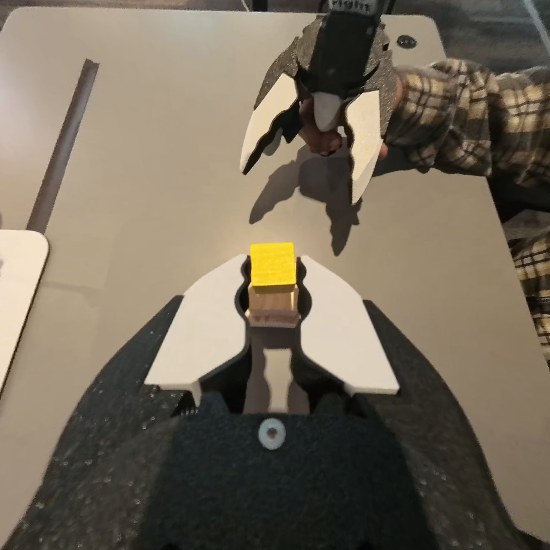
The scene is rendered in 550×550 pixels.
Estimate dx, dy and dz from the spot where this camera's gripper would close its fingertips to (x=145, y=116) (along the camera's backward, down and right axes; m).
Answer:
(-0.199, -0.225, -0.192)

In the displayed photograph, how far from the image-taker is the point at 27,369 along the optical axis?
9.36 inches

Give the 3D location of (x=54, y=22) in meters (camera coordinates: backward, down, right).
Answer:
(-0.400, -0.438, -0.383)

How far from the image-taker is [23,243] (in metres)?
0.274

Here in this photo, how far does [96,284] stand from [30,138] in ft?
0.830

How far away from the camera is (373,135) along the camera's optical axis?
0.195 meters

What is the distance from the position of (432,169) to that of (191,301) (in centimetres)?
38.0

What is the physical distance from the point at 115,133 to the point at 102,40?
21.2cm

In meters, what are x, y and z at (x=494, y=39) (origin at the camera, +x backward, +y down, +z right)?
(-1.547, -1.580, 1.470)

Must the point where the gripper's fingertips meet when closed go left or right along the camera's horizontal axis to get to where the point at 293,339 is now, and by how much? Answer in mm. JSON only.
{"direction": "right", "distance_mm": 21}

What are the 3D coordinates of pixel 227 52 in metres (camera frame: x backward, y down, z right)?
(-0.387, -0.373, -0.080)

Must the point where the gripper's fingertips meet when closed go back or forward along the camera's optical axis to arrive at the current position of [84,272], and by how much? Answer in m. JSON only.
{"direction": "forward", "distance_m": 0.126}

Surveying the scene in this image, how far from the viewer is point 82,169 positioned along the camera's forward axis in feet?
1.025

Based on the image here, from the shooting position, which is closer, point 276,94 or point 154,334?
point 154,334

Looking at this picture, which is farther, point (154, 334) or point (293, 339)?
point (293, 339)

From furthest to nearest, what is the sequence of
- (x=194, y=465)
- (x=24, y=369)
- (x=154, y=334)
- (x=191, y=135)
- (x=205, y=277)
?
1. (x=191, y=135)
2. (x=24, y=369)
3. (x=205, y=277)
4. (x=154, y=334)
5. (x=194, y=465)

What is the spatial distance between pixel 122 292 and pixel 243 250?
146 millimetres

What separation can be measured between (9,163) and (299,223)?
400 millimetres

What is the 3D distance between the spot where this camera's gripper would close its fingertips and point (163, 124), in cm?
33.0

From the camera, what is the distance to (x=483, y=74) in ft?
0.869

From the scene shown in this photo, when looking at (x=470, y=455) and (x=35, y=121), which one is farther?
(x=35, y=121)

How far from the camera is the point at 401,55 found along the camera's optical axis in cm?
39.3

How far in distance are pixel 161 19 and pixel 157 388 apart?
2.029 feet

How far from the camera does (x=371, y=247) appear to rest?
0.287 m

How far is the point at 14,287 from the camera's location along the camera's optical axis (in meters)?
0.259

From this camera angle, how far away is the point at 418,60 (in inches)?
15.37

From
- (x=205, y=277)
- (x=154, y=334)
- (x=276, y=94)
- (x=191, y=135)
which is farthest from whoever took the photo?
(x=191, y=135)
